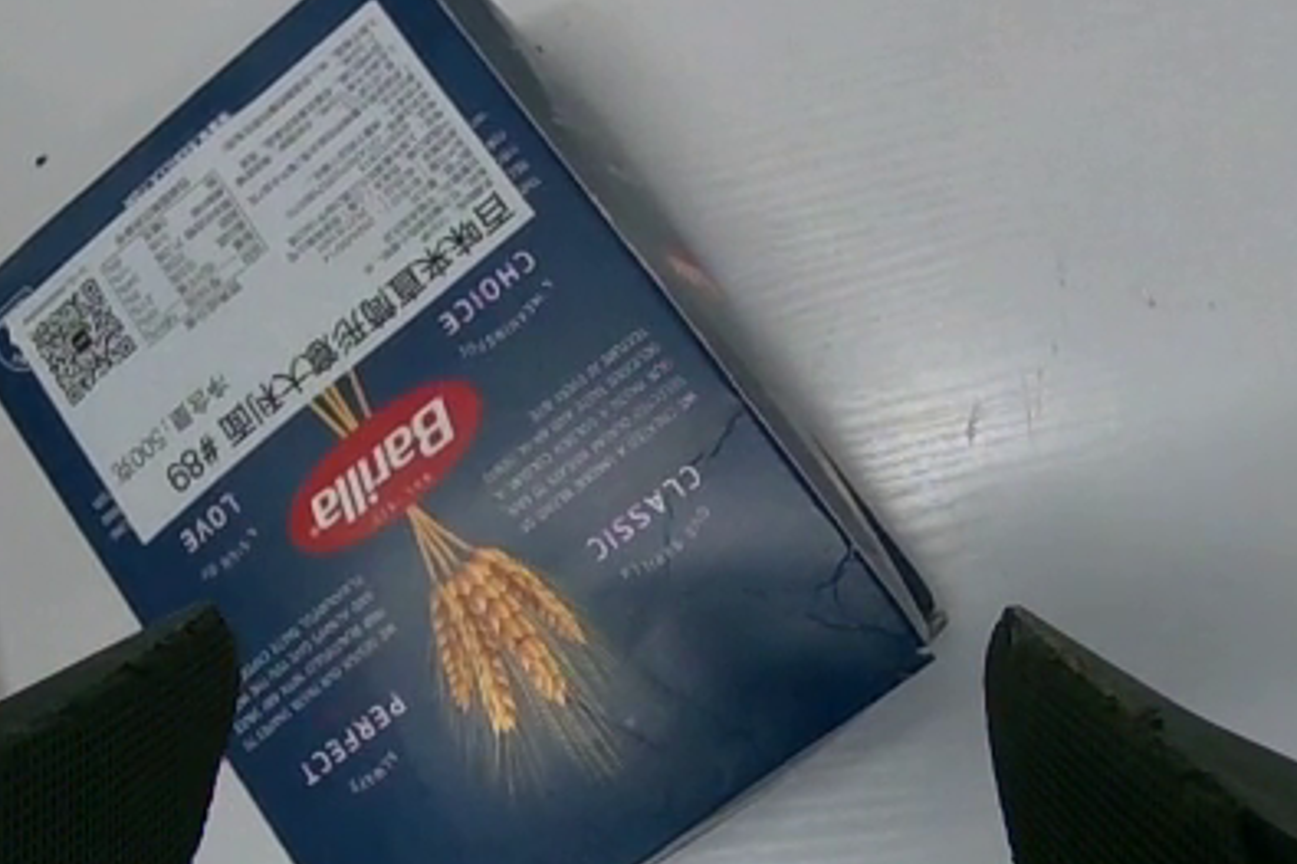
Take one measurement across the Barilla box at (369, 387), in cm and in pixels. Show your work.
Physical size ≈ 19.1 cm
Endpoints: (177, 111), (681, 833)
Size in pixels = √((681 − 177)² + (833 − 111)²) = 881 px
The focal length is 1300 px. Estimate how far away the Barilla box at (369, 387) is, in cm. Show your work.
Depth = focal length × physical size / size in pixels = 1300 × 19.1 / 881 = 28.2 cm
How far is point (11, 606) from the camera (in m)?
0.38
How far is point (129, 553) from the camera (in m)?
0.28
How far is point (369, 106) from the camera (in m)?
0.28
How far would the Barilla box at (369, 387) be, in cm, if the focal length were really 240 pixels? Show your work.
Depth = focal length × physical size / size in pixels = 240 × 19.1 / 881 = 5.2 cm
